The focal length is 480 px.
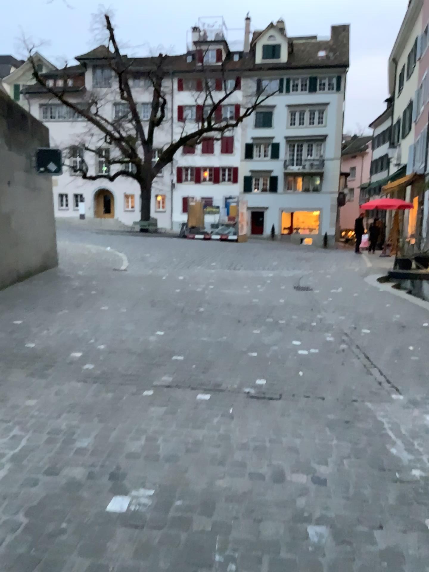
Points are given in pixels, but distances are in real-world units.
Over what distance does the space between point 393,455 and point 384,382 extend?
1390 millimetres

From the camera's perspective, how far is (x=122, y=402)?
336 centimetres

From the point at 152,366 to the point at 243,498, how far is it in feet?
6.85

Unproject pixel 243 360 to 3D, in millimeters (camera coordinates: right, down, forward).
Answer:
(285, 762, 4551)

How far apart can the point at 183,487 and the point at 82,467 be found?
542mm

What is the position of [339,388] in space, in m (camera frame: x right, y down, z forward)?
(1.02, 0.89, 3.88)

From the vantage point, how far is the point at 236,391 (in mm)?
3711

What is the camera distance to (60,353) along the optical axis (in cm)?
444

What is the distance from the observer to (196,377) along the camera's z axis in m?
3.98

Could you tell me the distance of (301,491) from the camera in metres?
2.36

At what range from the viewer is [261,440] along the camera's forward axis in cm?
288

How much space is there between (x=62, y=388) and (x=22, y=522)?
5.25 ft

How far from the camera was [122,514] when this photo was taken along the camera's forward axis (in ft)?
6.86

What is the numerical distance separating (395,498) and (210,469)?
0.93 m

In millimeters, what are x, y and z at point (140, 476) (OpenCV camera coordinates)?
(-366, 986, 2402)

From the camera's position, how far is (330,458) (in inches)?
107

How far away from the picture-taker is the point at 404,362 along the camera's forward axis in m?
4.69
